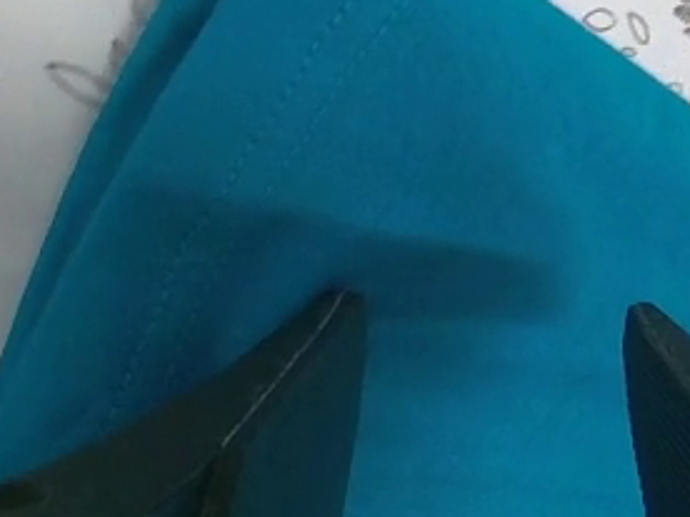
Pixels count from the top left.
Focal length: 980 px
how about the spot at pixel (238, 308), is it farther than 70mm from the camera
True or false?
true
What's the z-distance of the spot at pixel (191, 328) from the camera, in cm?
roughly 14.4cm
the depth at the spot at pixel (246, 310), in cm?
roughly 14.7cm
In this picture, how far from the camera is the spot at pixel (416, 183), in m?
roughly 0.149m
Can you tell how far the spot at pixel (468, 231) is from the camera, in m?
roughly 0.155m
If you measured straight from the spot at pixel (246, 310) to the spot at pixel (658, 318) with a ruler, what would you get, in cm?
roughly 5.9cm
